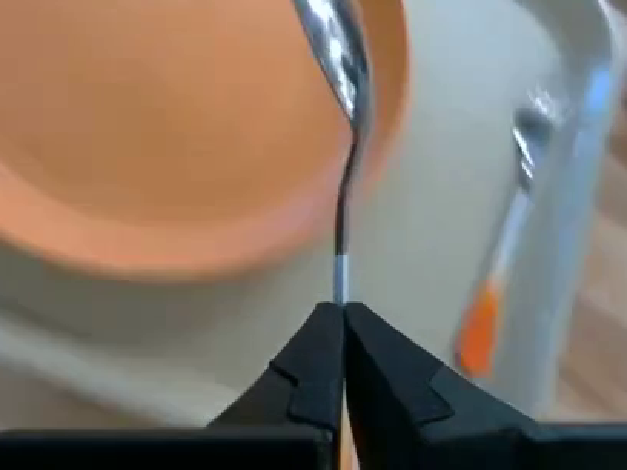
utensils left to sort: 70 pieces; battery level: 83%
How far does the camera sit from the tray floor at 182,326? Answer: Roughly 0.232 m from the viewpoint.
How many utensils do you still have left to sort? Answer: 70 pieces
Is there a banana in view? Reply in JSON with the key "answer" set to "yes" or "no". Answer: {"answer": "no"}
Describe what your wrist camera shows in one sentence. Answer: A black gripper holds a metal utensil by its handle over a pale tray that has an orange dish and another utensil with an orange-ended handle in it.
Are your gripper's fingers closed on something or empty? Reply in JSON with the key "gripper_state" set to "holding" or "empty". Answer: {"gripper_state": "holding"}
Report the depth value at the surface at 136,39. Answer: 0.247 m or so.
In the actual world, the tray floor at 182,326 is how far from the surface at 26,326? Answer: ~0.066 m
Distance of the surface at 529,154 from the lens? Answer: About 0.316 m.
